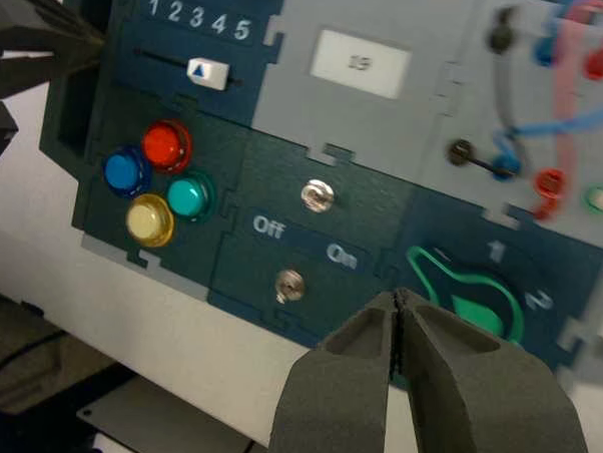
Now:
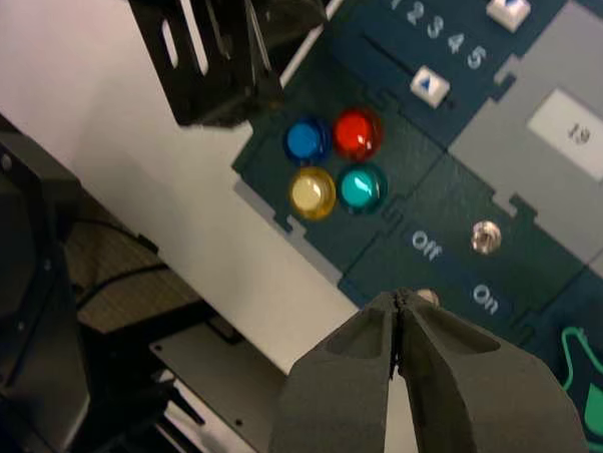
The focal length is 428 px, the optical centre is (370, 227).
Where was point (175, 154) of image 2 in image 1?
[33, 208]
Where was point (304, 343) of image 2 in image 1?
[202, 368]
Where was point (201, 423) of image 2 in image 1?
out of view
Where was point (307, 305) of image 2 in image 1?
[194, 328]
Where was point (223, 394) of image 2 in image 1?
[166, 440]
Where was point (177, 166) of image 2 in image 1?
[38, 220]
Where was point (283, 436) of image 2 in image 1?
on the gripper
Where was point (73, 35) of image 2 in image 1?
out of view
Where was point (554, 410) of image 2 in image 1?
on the gripper
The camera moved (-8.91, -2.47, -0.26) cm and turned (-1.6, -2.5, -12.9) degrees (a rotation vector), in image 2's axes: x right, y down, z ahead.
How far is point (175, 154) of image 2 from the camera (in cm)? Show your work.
In image 1: (33, 208)
Lens distortion: small
Corrected for the turn = (33, 208) rotated by (1.6, 2.5, 12.9) degrees = (74, 126)
Shift in x = 74 - 175 = -101 px
Pixels from centre = 74 - 370 = -296 px
Depth = (focal length * move right - pixels from centre * move ahead) / shift = (428 * (-8.91) - (-296) * (-0.26)) / (-101) = (-3813.48 - 76.96) / (-101) = -3890.44 / (-101) = 38.5 cm
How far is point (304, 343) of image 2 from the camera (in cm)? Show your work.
In image 1: (202, 368)
Lens distortion: small
Corrected for the turn = (202, 368) rotated by (1.6, 2.5, 12.9) degrees = (199, 315)
Shift in x = 199 - 304 = -105 px
Pixels from centre = 199 - 370 = -171 px
Depth = (focal length * move right - pixels from centre * move ahead) / shift = (428 * (-8.91) - (-171) * (-0.26)) / (-105) = (-3813.48 - 44.46) / (-105) = -3857.94 / (-105) = 36.7 cm
